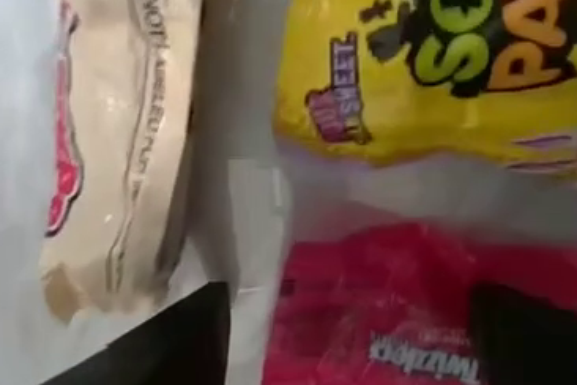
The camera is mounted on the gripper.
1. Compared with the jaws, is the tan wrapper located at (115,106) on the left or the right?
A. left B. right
A
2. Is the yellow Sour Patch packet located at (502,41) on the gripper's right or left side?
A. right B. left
A
